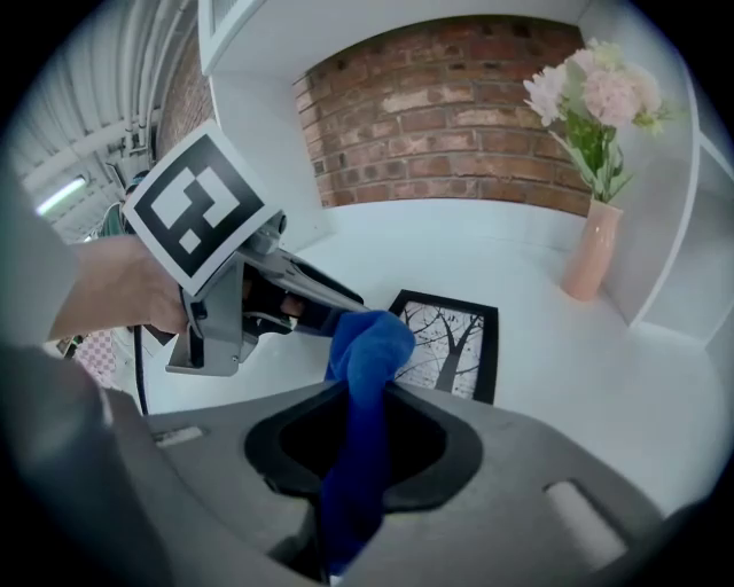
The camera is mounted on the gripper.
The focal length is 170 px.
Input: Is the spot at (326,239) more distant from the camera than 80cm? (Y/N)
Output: N.
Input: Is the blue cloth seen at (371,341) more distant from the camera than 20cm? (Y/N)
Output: N.
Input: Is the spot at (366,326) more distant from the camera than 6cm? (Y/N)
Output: Y.
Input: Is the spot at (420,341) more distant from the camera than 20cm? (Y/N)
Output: N.
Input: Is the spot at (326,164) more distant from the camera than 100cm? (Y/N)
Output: N.
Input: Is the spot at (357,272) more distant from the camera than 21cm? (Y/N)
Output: Y.
